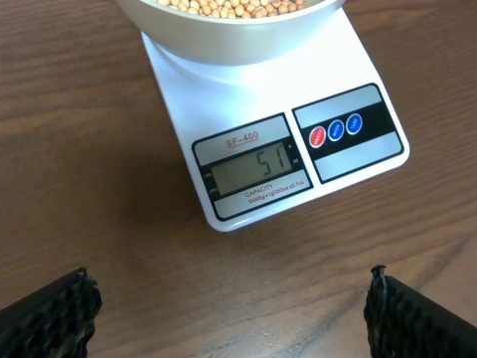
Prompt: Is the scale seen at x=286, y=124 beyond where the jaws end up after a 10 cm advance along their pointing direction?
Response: yes

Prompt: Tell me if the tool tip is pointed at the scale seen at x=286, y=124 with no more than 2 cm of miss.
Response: no

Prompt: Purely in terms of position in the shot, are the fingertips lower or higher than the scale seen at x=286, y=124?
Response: lower

